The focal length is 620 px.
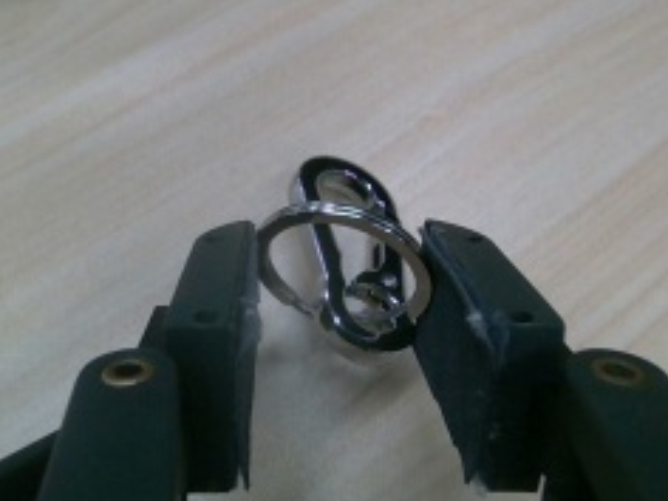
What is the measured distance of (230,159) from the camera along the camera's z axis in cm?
14.2

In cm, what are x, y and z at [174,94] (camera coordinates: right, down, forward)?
(-4.0, -3.9, 14.9)

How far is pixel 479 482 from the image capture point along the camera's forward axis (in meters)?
0.08

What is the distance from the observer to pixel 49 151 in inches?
5.48

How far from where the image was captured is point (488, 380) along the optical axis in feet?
0.26

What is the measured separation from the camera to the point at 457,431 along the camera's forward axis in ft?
0.29

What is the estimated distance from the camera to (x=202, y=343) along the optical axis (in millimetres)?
74

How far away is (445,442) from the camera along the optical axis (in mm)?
121

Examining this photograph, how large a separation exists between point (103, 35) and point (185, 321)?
0.11m

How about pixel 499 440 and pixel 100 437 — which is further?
pixel 499 440

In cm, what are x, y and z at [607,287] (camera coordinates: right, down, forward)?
(5.8, 0.8, 13.7)

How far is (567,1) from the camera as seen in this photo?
17.3 centimetres

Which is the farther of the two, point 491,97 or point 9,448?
point 491,97

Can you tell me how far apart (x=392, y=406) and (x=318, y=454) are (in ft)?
0.06

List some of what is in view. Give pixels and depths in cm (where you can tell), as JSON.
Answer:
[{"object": "silver key ring", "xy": [346, 219]}, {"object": "black snap hook", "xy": [332, 165], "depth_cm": 12.6}]

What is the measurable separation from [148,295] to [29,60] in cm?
7.3

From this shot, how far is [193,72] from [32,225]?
0.06 m
